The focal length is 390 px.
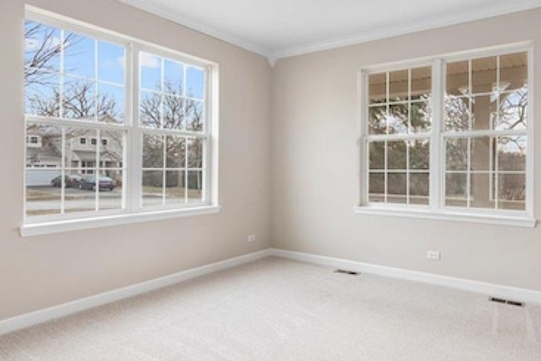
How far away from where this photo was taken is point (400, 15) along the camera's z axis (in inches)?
149

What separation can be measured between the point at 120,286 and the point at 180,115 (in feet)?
5.85

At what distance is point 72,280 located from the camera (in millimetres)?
3476

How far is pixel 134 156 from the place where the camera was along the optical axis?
3.93 meters

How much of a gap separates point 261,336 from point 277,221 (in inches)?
97.3

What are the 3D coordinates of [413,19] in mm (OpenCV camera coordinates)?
(1511, -1683, 3875)

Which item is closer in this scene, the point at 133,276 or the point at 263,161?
the point at 133,276

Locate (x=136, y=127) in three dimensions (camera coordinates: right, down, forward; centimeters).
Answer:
(-123, -51, 393)

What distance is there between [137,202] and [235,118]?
1.51 metres

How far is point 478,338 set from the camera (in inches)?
105

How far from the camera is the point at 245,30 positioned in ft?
14.7

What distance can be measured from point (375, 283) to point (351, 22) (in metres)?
2.77

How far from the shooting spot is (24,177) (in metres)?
3.21

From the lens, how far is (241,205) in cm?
493

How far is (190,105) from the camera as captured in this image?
4.48m

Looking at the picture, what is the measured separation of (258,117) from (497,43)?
288cm

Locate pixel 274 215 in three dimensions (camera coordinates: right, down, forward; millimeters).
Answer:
(104, 468, 5318)

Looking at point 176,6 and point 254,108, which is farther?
point 254,108

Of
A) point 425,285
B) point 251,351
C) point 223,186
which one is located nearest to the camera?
point 251,351

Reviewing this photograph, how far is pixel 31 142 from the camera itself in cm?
335

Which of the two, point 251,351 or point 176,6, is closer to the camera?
point 251,351

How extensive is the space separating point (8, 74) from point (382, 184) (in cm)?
353

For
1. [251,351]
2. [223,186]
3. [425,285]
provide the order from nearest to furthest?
[251,351] → [425,285] → [223,186]
